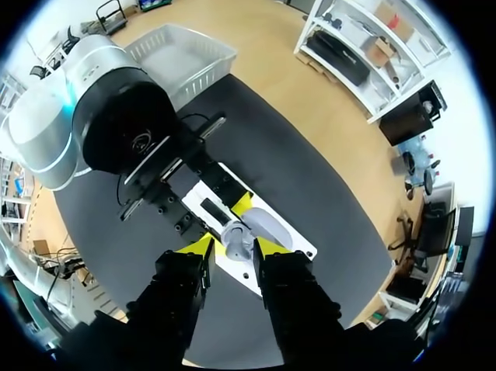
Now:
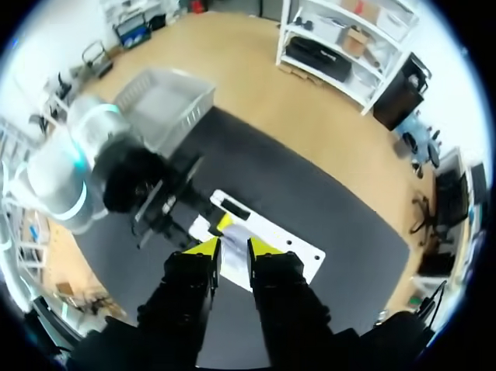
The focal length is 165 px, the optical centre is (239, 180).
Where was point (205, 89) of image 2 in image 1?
[225, 55]
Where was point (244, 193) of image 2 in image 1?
[247, 171]
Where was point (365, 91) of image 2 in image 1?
[378, 101]
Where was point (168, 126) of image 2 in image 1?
[177, 85]
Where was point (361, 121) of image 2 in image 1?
[366, 128]
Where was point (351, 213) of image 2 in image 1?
[349, 216]
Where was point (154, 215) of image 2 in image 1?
[149, 180]
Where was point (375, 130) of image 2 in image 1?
[377, 141]
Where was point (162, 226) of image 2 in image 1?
[157, 196]
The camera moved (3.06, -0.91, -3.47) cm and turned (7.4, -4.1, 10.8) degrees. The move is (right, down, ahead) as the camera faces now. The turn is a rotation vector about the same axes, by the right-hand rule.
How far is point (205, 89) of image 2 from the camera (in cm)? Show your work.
Same point in image 1: (225, 55)
Lens distortion: too large to triangulate
Depth ≈ 41.0 cm
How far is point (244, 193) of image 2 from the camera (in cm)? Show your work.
Same point in image 1: (247, 171)
Lens distortion: small
With the camera's turn undone = (247, 171) rotated by (-7.4, 4.1, -10.8) degrees = (259, 190)
Disparity in x = 259 - 244 = 15 px
Pixels from centre = 259 - 239 = 20 px
Depth = (focal length × move right - pixels from centre × move ahead) / disparity = (165 × 3.06 - 20 × (-3.47)) / 15 = (504.9 - (-69.4)) / 15 = 574.3 / 15 = 38.3 cm
